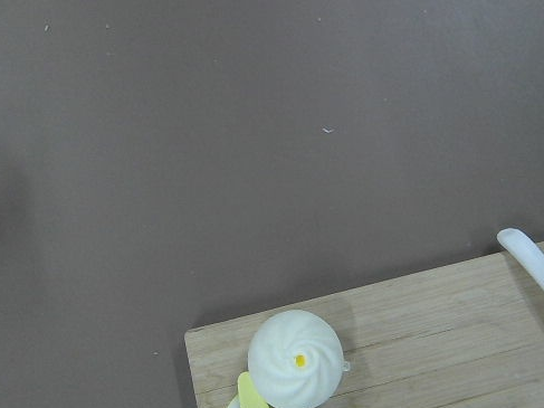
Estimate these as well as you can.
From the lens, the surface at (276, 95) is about forty centimetres away.
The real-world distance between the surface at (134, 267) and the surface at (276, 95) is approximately sixteen centimetres.
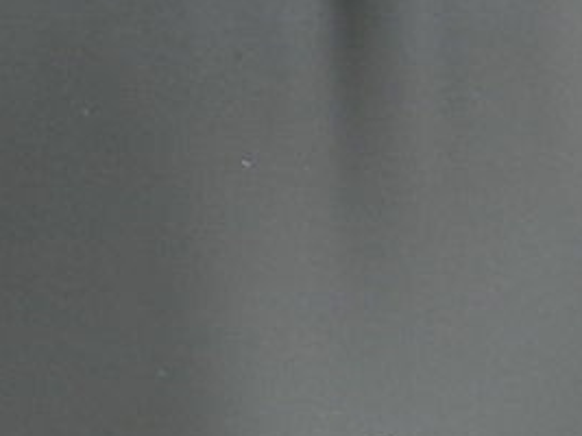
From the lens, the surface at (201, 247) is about thirty-three centimetres away.
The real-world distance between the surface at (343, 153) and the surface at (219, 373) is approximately eight centimetres.
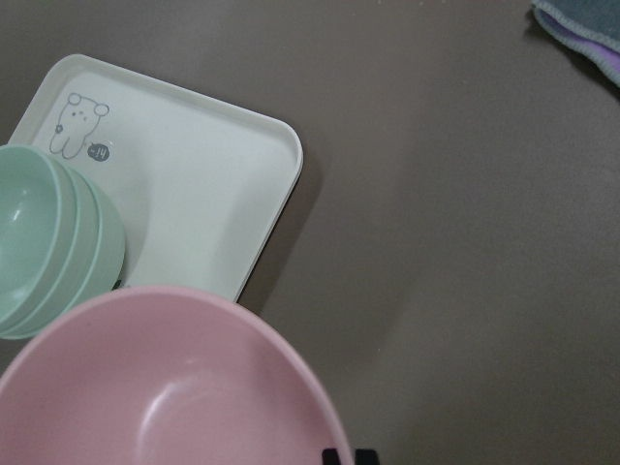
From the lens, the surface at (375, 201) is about thirty-two centimetres away.
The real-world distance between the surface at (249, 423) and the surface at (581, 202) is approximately twenty-three centimetres.
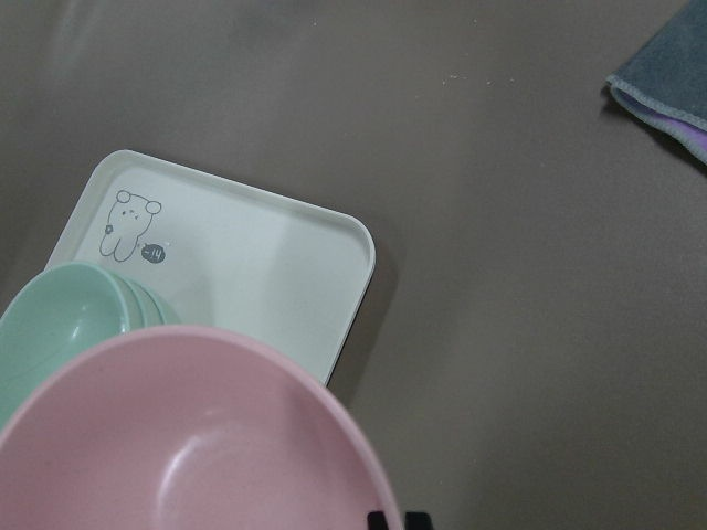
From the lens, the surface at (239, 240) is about forty-two centimetres away.
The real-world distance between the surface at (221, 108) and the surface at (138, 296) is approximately twenty-one centimetres.
